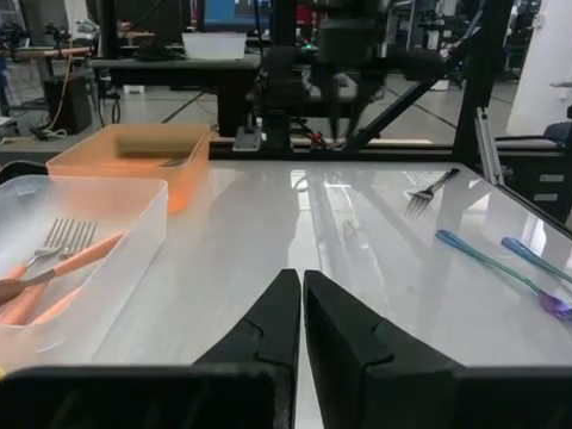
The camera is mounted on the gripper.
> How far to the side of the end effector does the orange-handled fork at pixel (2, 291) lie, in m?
left by 0.237 m
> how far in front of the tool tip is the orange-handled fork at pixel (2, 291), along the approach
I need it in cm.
19.0 cm
